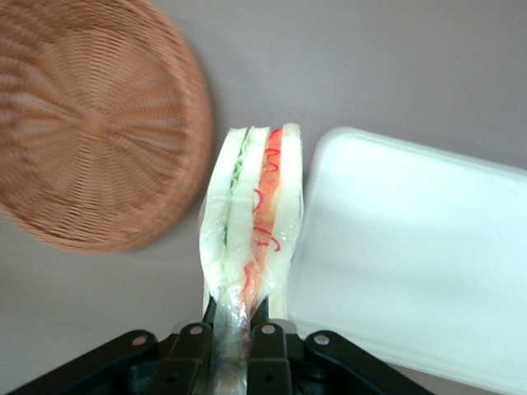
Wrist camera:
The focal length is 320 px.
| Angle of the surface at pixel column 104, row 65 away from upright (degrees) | 87 degrees |
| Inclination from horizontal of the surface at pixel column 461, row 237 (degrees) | 0 degrees |
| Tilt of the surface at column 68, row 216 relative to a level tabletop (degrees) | 51 degrees |
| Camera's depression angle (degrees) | 79 degrees |
